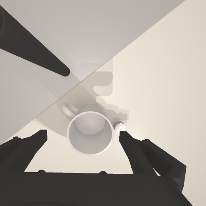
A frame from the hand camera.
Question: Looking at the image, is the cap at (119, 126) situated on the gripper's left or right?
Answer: The cap at (119, 126)? right.

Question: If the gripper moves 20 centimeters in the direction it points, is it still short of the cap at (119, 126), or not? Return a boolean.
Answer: false

